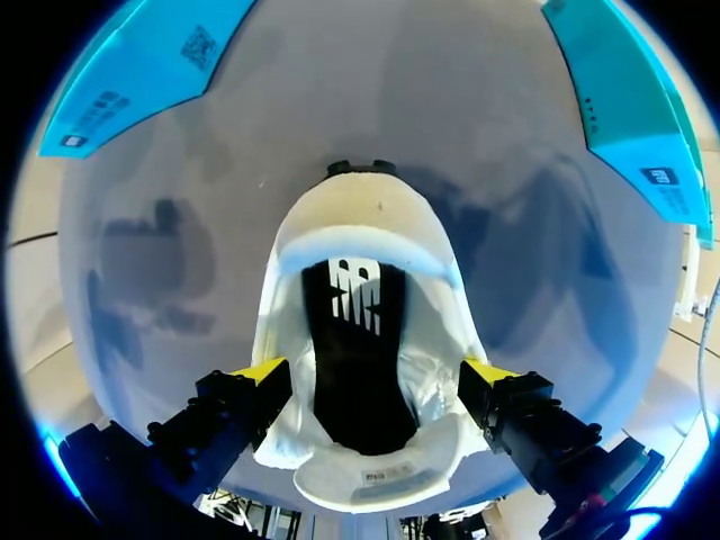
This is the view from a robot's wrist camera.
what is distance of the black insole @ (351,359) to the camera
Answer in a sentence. The black insole @ (351,359) sits about 0.141 meters away.
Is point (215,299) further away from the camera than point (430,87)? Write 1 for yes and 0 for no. 1
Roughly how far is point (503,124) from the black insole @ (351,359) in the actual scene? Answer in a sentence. I get 0.224 meters.
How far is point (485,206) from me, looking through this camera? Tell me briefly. Estimated at 0.169 meters.
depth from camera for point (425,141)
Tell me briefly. 0.156 meters from the camera.
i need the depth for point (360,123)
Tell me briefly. Depth: 0.151 meters.
